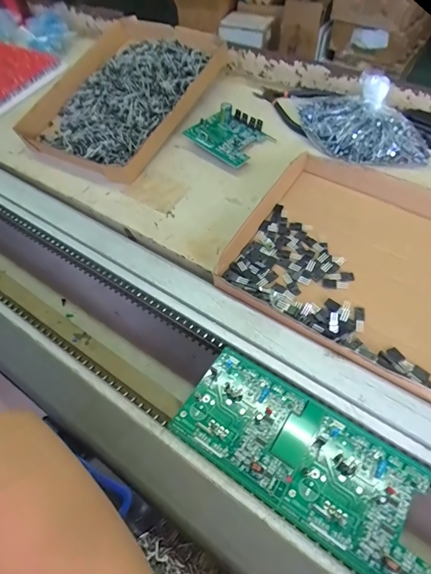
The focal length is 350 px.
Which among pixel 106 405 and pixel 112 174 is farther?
pixel 112 174

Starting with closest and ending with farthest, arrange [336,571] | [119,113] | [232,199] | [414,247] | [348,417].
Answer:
[336,571] < [348,417] < [414,247] < [232,199] < [119,113]

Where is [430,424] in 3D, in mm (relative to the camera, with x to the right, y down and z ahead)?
(183, 117, 295)

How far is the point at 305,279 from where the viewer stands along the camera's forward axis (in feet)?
1.295

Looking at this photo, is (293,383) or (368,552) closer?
(368,552)

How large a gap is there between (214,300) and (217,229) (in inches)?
4.70

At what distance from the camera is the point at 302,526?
265mm

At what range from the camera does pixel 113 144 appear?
0.533m

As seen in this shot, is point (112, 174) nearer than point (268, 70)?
Yes

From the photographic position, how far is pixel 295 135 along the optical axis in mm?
535

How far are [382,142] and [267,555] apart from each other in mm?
493

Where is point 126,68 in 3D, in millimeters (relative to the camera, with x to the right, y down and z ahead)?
(-154, -380, 600)

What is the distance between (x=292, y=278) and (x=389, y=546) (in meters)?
0.249

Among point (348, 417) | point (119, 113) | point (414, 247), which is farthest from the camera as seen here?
point (119, 113)

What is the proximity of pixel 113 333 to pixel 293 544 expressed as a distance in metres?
0.357

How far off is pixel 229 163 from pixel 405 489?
0.431 m

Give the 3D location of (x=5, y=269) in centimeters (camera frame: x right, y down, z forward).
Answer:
(-35.4, -3.0, 58.2)

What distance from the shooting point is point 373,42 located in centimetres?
215.5

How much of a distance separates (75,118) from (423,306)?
23.94 inches

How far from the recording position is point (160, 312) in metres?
0.394

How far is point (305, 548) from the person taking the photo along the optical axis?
0.252 metres

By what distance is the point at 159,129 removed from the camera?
1.738 ft

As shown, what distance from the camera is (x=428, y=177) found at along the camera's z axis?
472mm
